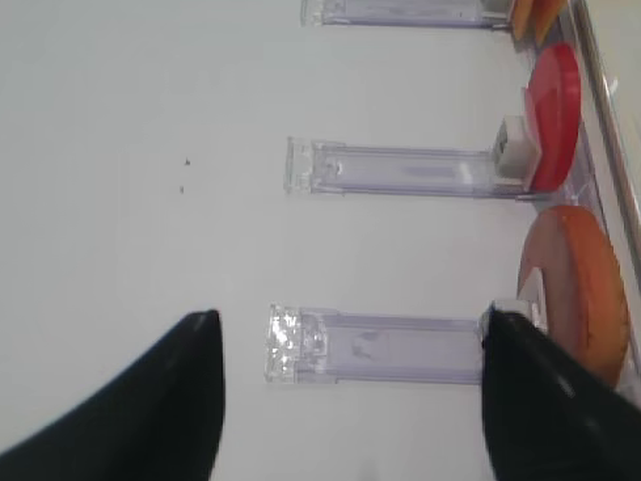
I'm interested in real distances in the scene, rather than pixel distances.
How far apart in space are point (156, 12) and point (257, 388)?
0.296 meters

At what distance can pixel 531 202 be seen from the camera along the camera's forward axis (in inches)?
15.03

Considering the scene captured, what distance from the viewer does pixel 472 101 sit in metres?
0.421

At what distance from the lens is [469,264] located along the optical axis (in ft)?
1.185

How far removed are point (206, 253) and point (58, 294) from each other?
0.080m

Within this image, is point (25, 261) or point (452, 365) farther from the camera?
point (25, 261)

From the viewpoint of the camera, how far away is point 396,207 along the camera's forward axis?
0.381 meters

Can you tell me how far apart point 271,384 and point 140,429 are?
0.832ft

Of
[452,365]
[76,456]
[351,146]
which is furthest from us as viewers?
[351,146]

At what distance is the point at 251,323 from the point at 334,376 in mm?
53

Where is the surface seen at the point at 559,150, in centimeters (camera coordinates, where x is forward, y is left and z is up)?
(32.6, -12.4, 4.7)

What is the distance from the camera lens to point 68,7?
0.477m

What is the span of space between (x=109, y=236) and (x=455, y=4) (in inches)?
11.69

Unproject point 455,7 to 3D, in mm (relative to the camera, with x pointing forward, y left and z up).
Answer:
(466, -101, 175)

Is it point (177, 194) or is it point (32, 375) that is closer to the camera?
point (32, 375)

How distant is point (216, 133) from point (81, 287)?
0.409 feet

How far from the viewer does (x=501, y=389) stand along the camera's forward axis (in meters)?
0.107

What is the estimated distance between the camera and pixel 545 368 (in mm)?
93

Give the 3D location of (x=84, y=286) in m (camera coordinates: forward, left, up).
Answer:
(0.360, 0.128, -0.024)

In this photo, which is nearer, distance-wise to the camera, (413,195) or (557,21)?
(413,195)

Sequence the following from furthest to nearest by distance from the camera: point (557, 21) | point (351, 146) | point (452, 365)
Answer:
point (557, 21) > point (351, 146) > point (452, 365)

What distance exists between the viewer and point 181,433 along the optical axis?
9.8cm

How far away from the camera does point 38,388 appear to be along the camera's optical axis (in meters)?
0.332
